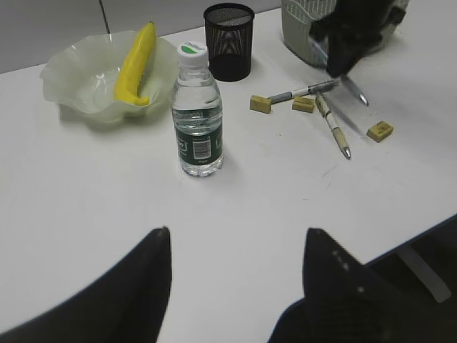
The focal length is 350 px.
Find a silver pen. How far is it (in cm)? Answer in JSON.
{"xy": [321, 103], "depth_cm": 54.2}
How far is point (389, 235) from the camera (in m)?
0.40
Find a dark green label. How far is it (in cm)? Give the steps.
Location: (198, 150)
Opposite edges: (178, 146), (222, 144)
Size in the image = sqrt((222 - 178)^2 + (146 - 144)^2) = 44 px
Actual size ≈ 5.4 cm
Distance from the camera = focal length * actual size / size in the image = 350 * 5.4 / 44 = 43.0 cm
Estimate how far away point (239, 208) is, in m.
0.42
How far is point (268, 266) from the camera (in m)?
0.37
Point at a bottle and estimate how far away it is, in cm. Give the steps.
Location: (197, 103)
Opposite edges: (172, 109), (221, 108)
Size in the image = sqrt((221 - 172)^2 + (109 - 108)^2) = 49 px
Actual size ≈ 5.5 cm
Distance from the camera = focal length * actual size / size in the image = 350 * 5.5 / 49 = 39.3 cm
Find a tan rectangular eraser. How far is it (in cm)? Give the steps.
Location: (260, 103)
Opposite edges: (249, 101), (270, 106)
Size in the image = sqrt((270 - 249)^2 + (106 - 101)^2) = 22 px
Actual size ≈ 3.2 cm
Distance from the camera = focal length * actual size / size in the image = 350 * 3.2 / 22 = 50.9 cm
